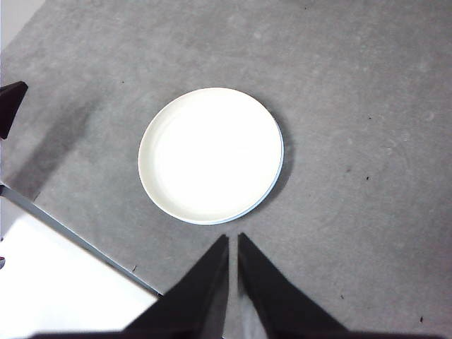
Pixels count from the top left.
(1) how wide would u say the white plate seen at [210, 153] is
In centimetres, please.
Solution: around 20.3 cm
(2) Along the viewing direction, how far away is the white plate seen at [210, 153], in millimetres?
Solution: around 468 mm
